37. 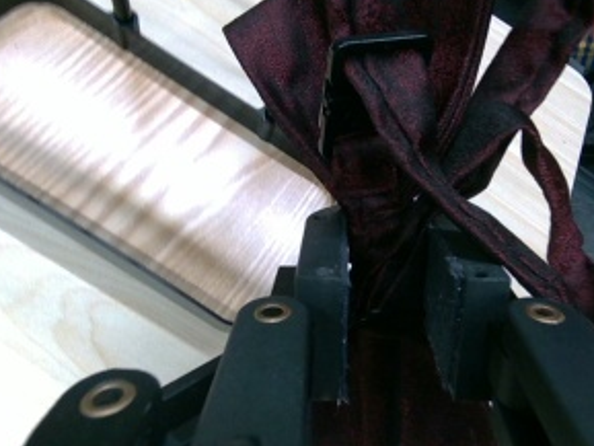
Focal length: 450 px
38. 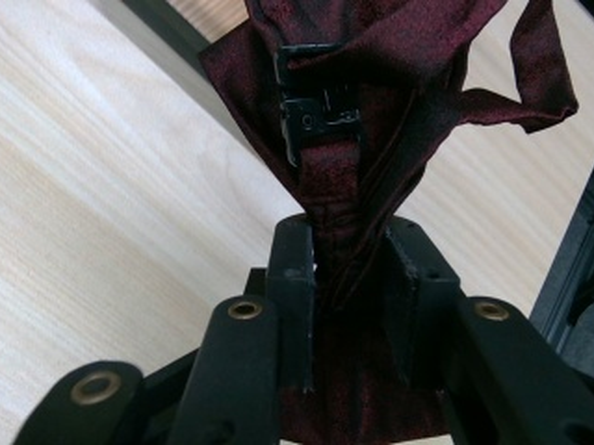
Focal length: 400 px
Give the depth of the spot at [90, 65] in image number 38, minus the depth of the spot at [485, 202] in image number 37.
-7.1cm
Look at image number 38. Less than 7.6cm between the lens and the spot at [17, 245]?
Nope
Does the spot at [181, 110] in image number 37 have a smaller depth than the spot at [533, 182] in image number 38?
Yep
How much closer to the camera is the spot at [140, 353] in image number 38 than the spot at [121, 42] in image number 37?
5.9cm
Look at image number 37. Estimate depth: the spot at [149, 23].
Roughly 27.3cm
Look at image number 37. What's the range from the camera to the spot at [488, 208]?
Roughly 27.7cm
